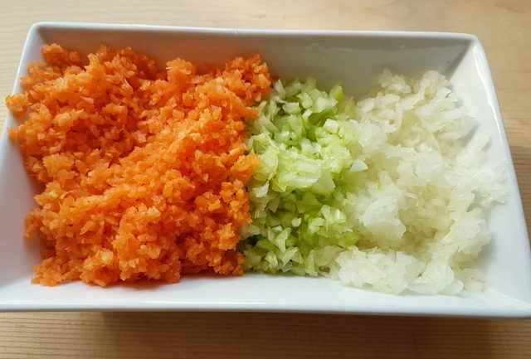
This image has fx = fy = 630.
Estimate depth: the finely chopped carrot at (x=138, y=163). Use m. Answer in a sentence. The finely chopped carrot at (x=138, y=163) sits about 0.250m away.
How far into the scene is the vegetable mixture at (x=250, y=177), counting from the camera, in m? Answer in a sentence. The camera is 0.256m from the vegetable mixture at (x=250, y=177).
How far is the finely chopped celery at (x=301, y=179) from where the picture was taken, in m? Answer in a sentence. The depth is 0.255m.
The vegetable mixture at (x=250, y=177) to the finely chopped celery at (x=301, y=179), how far, in m? Tell me briefly. Close to 0.021m.
the depth at the spot at pixel (x=165, y=279), in m? Answer in a sentence. Its depth is about 0.247m.
Looking at this photo, what's the depth of the spot at pixel (x=68, y=264), in m? Answer in a sentence. The spot at pixel (x=68, y=264) sits about 0.248m away.
